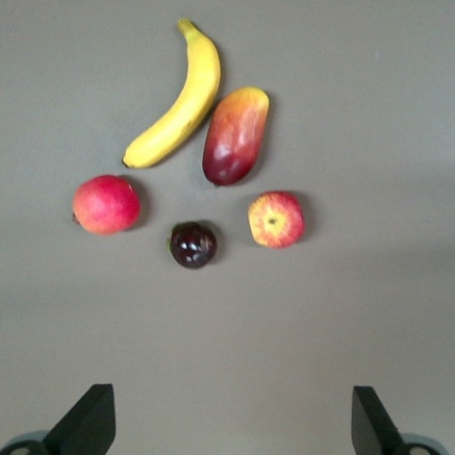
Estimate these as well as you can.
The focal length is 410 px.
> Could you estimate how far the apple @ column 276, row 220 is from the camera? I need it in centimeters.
46.9
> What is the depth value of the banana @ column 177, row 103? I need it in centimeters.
48.1
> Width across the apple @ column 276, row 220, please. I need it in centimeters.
6.5
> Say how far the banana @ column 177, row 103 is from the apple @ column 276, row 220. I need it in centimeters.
18.4
